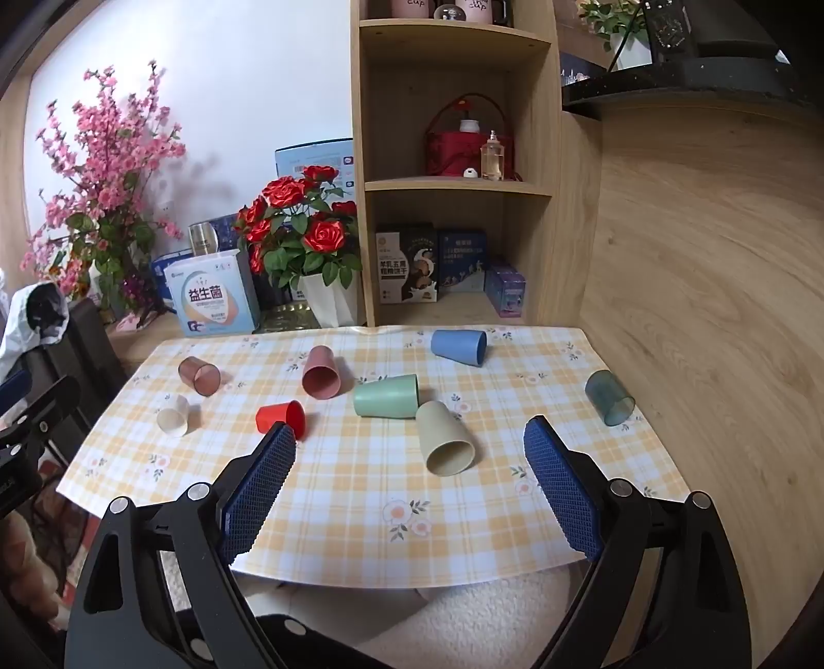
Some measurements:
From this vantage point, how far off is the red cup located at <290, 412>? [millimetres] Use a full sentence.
The estimated depth of the red cup located at <290, 412> from the camera is 481 millimetres.
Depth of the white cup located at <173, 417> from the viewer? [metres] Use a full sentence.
The depth of the white cup located at <173, 417> is 0.462 metres.
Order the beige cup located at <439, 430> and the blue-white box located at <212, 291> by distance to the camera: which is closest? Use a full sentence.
Of the beige cup located at <439, 430> and the blue-white box located at <212, 291>, the camera is closer to the beige cup.
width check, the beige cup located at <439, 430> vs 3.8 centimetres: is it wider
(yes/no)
yes
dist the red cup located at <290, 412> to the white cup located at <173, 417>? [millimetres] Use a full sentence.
As the crow flies, the red cup located at <290, 412> to the white cup located at <173, 417> is 248 millimetres.
